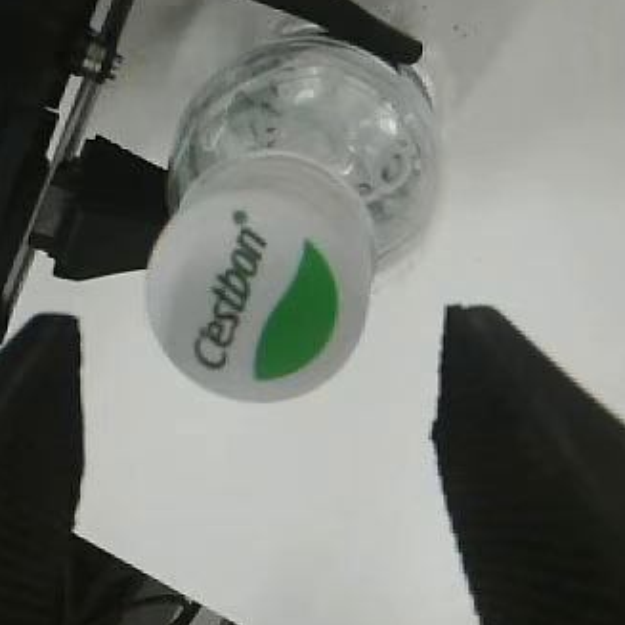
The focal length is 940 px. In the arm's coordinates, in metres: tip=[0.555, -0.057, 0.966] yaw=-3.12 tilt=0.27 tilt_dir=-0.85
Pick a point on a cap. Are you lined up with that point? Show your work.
Cap: pixel (262, 302)
Where the gripper would land: (273, 354)
Offset right in the image ≈ -0.002 m
Offset up in the image ≈ 0.007 m
Image right, in the arm's axes = (cos(yaw), sin(yaw)) = (cos(-3.12), sin(-3.12)) = (-1.000, -0.022)
Image up, in the arm's axes = (-sin(yaw), cos(yaw)) = (0.022, -1.000)
Move = offset right × image right + offset up × image up = -0.002 × (-1.000, -0.022) + 0.007 × (0.022, -1.000) = (0.002, -0.007) m
New position = tip + move = (0.555, -0.057) + (0.002, -0.007) = (0.557, -0.064) m
Length of the move = √(0.002² + (-0.007)²) = 0.007 m
Lined up (within 0.02 m)? 0.007 < 0.02, so yes
